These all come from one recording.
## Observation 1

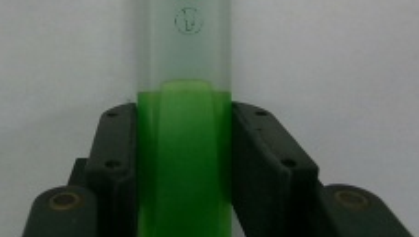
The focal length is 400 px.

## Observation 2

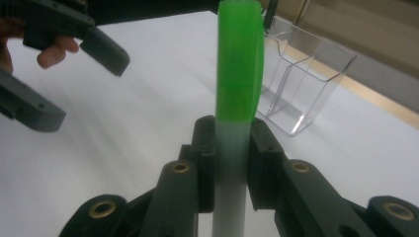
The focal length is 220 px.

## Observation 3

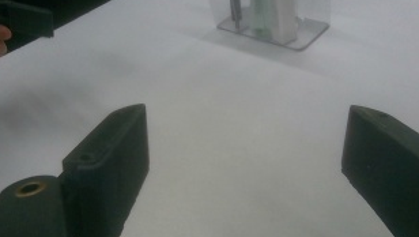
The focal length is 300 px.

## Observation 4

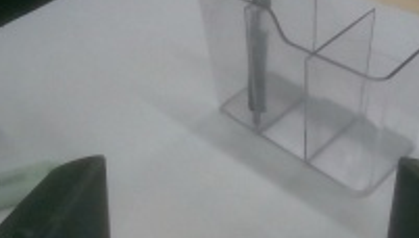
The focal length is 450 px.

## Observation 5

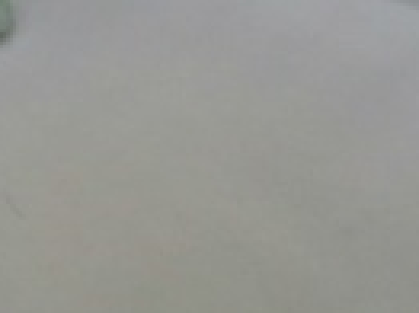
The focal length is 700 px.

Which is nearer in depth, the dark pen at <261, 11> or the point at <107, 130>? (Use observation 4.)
dark pen at <261, 11>

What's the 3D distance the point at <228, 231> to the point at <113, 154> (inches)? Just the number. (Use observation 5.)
2.0

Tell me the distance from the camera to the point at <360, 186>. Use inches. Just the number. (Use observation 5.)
8.4

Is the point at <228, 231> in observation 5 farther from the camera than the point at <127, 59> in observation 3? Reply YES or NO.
NO.

